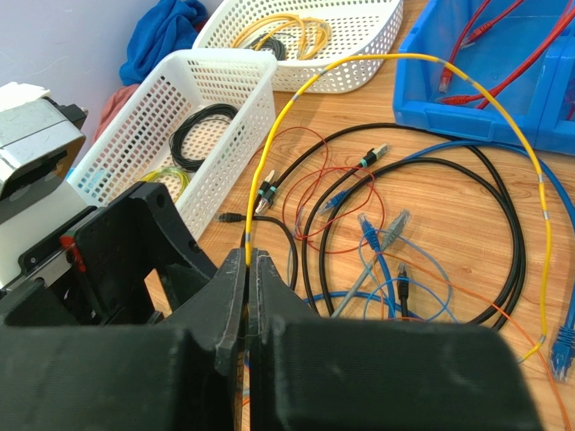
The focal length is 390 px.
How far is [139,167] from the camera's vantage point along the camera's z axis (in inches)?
26.39

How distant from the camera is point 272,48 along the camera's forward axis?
28.43 inches

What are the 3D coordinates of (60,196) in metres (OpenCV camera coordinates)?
(-0.108, -0.009, 0.172)

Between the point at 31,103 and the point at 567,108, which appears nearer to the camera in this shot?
the point at 31,103

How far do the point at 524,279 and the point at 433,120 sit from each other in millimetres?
198

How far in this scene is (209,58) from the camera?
24.50 inches

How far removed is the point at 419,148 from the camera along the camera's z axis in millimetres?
507

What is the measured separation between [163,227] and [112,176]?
503 millimetres

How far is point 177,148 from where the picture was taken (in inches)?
26.34

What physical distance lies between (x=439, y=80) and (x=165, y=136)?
18.01 inches

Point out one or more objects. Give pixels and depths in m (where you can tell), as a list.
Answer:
- yellow cable [409,56]
- blue plug [562,346]: 0.342 m

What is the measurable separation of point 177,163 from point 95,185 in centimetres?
14.2

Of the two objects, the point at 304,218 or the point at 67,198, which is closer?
the point at 67,198

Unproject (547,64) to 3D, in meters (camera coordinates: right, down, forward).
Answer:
(0.235, -0.138, 0.376)

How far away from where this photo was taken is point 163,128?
68.9cm

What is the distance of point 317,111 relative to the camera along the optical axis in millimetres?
608

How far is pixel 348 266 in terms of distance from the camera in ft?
1.513
